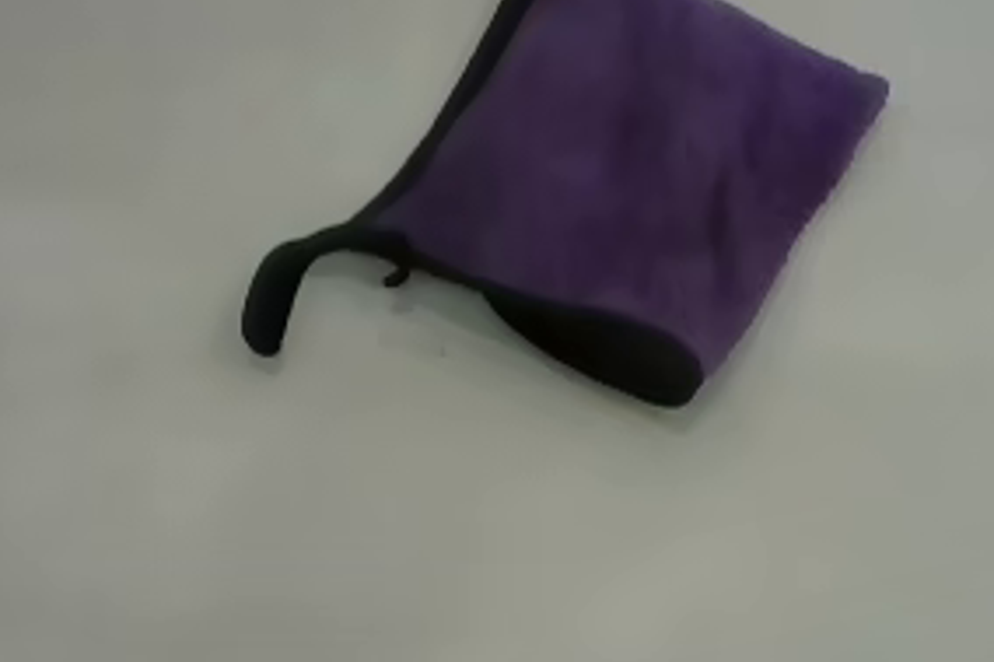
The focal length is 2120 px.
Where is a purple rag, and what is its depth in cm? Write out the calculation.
Pixel: (645, 194)
Edges: (429, 130), (751, 328)
Size in pixels = sqrt((751 - 429)^2 + (328 - 130)^2) = 378 px
True size ≈ 10.6 cm
Depth = focal length * true size / size in pixels = 2120 * 10.6 / 378 = 59.4 cm
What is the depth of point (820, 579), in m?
0.52
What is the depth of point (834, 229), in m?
0.57
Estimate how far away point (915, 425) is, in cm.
54.5
